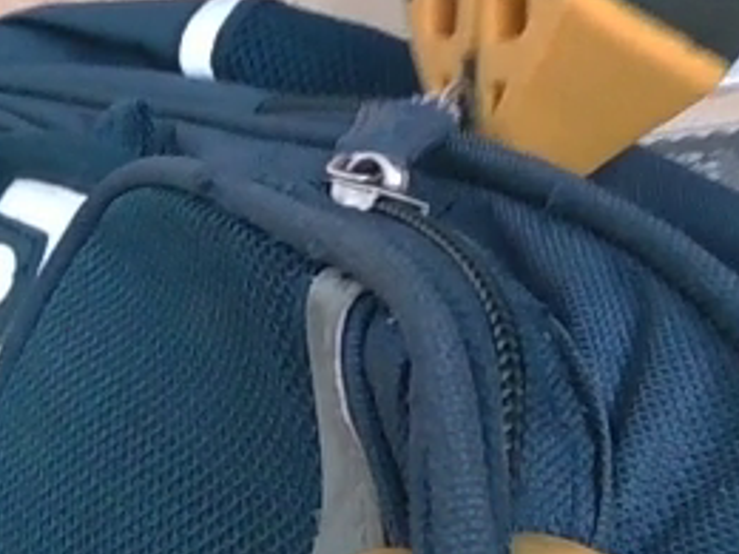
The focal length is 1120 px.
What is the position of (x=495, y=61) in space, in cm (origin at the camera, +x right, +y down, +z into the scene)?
(1.9, -3.2, 16.3)

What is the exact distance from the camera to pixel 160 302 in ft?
0.45

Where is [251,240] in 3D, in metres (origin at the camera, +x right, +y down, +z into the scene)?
(-0.014, -0.004, 0.131)

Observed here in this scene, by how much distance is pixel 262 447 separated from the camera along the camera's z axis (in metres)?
0.13

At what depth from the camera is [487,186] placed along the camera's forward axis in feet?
0.47

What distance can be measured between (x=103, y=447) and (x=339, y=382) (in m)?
0.03

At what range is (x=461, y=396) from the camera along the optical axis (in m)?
0.09

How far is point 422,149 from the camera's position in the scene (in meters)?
0.15

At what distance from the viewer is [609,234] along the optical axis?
5.26 inches

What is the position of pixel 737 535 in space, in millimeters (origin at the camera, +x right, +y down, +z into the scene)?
(39, 27, 118)

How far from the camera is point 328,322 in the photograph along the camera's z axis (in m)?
0.12

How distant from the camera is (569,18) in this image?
15.3 centimetres

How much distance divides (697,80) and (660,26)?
11 millimetres

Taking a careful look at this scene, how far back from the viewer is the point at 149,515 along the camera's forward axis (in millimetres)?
132
